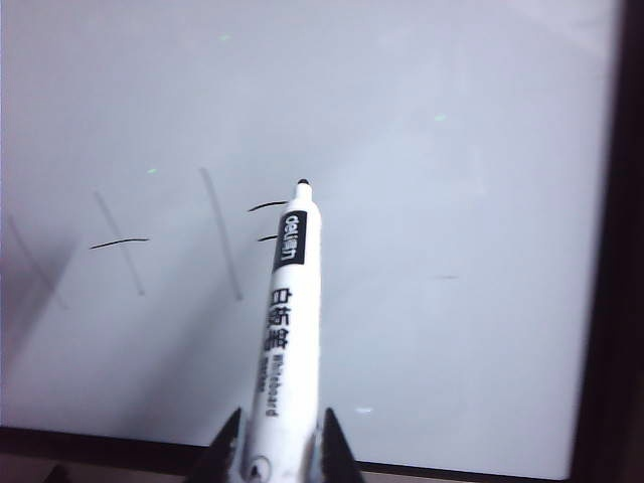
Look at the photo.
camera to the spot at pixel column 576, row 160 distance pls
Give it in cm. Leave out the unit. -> 29
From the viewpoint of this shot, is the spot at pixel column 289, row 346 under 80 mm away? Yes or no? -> no
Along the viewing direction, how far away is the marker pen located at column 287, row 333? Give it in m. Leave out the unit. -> 0.11
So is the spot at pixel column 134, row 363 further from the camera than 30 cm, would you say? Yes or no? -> yes
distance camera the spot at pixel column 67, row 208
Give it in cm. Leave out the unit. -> 39
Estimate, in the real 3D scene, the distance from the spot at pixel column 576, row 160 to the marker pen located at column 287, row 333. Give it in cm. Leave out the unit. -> 25
